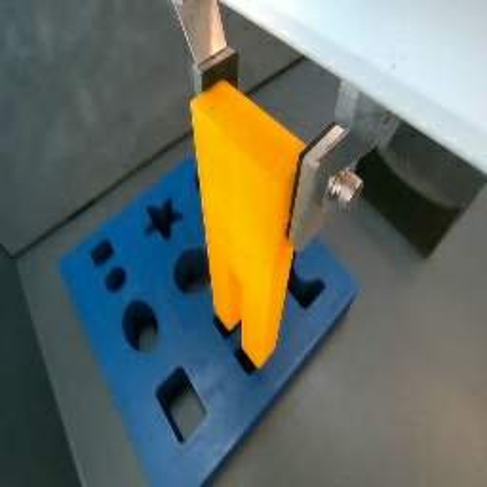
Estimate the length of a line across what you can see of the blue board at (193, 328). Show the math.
Physical size ≈ 23.9 cm
Edge pixels: (87, 240), (275, 397)
Size in pixels = sqrt((275 - 87)^2 + (397 - 240)^2) = 245 px
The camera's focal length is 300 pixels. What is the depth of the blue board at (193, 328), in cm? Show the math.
Distance from the camera = focal length * physical size / size in pixels = 300 * 23.9 / 245 = 29.3 cm
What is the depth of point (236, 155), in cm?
11.9
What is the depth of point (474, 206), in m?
0.39
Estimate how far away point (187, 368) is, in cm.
27.0
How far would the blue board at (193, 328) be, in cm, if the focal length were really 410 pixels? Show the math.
Distance from the camera = focal length * physical size / size in pixels = 410 * 23.9 / 245 = 40.0 cm
